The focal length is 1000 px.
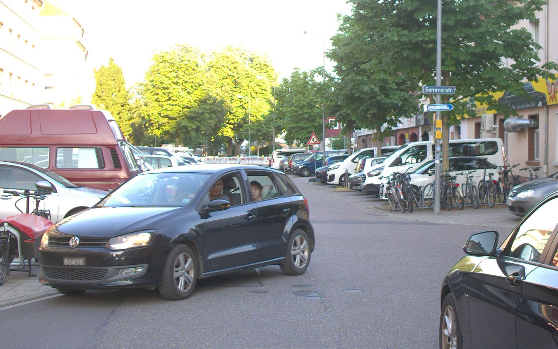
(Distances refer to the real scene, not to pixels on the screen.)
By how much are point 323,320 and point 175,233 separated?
6.69 feet

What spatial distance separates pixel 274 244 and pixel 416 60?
17.8 meters

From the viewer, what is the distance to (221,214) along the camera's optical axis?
11028 mm

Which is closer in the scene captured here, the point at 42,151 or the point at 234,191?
the point at 234,191

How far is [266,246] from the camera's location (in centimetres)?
1163

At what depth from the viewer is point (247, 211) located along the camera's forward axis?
450 inches

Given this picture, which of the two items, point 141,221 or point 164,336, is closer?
point 164,336

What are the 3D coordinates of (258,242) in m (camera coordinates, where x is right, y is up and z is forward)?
(-0.22, -0.82, 11.41)

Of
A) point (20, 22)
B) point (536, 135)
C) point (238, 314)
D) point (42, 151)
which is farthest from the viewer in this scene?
point (20, 22)

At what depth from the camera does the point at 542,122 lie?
3698cm

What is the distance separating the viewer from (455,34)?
2734cm

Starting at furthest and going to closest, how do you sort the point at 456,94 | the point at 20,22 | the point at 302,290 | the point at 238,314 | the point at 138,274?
the point at 20,22, the point at 456,94, the point at 302,290, the point at 138,274, the point at 238,314

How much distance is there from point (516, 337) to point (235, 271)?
20.9 ft

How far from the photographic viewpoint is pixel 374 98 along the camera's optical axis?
1763 inches

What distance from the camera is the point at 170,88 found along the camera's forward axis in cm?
7589

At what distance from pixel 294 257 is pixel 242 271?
1.22 meters

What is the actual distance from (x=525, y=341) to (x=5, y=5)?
6237 centimetres

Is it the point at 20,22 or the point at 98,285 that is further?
the point at 20,22

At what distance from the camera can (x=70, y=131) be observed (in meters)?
20.0

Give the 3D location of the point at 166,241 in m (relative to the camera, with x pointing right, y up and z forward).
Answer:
(-1.16, -0.74, 10.46)

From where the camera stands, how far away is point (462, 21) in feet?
89.0

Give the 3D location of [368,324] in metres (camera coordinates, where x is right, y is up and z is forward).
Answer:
(0.83, -1.38, 8.99)

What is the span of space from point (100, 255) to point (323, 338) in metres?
2.96
